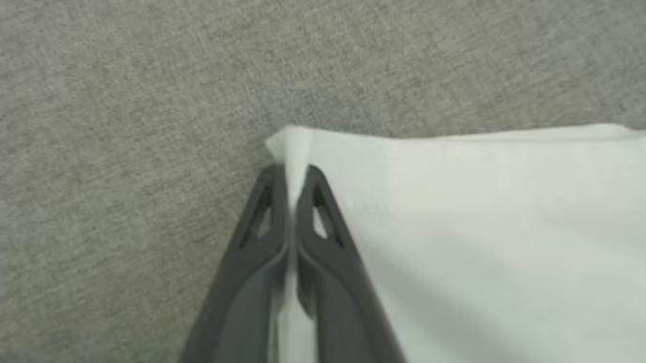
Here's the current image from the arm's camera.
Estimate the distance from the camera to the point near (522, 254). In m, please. It's 0.121m away.
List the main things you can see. dark gripper fingers, white fabric, grey textured surface
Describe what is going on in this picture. A dark two-fingered gripper is pinching the edge of a piece of white fabric. The fabric spreads out to the right of the gripper, over a grey woven-looking surface.
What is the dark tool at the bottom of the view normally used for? gripping and holding things
